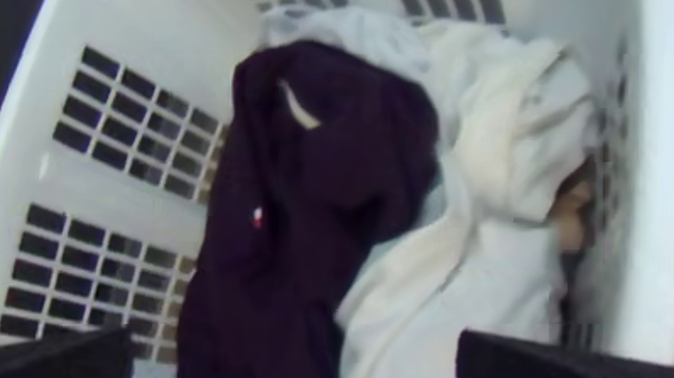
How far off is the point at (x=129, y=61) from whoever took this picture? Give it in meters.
The depth is 0.44 meters.
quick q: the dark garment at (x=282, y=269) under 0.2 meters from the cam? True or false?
False
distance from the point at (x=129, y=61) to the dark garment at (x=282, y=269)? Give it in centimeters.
Close to 22 centimeters.
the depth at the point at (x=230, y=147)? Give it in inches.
It's 16 inches away.
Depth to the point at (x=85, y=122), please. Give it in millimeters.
Looks like 414 millimeters.
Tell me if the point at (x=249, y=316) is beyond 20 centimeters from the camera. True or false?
True
